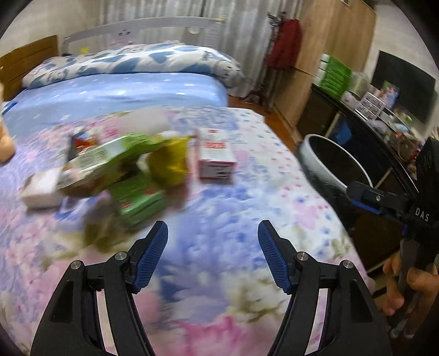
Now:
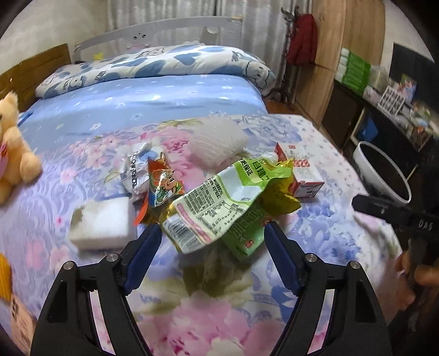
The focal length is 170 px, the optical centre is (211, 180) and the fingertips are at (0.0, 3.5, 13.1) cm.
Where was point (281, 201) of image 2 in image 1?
[167, 174]
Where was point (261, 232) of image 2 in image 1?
[140, 198]
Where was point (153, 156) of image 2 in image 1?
[84, 138]
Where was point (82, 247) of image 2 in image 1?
[28, 205]
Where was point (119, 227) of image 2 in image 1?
[49, 187]
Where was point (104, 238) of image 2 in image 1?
[39, 195]
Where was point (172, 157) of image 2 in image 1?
[105, 141]
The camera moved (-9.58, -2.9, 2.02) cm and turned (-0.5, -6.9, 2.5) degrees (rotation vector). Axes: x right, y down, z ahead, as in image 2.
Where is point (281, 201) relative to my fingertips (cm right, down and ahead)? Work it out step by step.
Same point in image 1: (167, 174)
Lens distortion: small
Corrected for the turn = (167, 174) rotated by (0.5, 6.9, -2.5) degrees = (188, 174)
Shift in x = 188 - 281 = -93 px
Pixels from centre = 188 - 211 = -23 px
Depth = (focal length × move right - pixels from centre × move ahead) / shift = (170 × (-9.58) - (-23) × 2.02) / (-93) = (-1628.6 - (-46.46)) / (-93) = -1582.14 / (-93) = 17.0 cm
Right of the camera ≈ 7.5 cm
Down from the camera ≈ 2.3 cm
Offset = (right, down, depth) - fingertips = (7.5, 2.3, 17.0) - (0.0, 3.5, 13.1) = (7.5, -1.2, 3.9) cm
If I closed now, would that point be between the fingertips? no
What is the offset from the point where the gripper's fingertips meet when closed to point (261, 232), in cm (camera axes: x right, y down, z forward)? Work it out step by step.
Same point in image 1: (140, 198)
Lens distortion: too large to triangulate
Depth ≈ 14.6 cm
Right of the camera ≈ 4.6 cm
Down from the camera ≈ 4.8 cm
Offset = (right, down, depth) - fingertips = (4.6, 4.8, 14.6) - (0.0, 3.5, 13.1) = (4.6, 1.3, 1.5) cm
If I closed now, would that point be between the fingertips? maybe
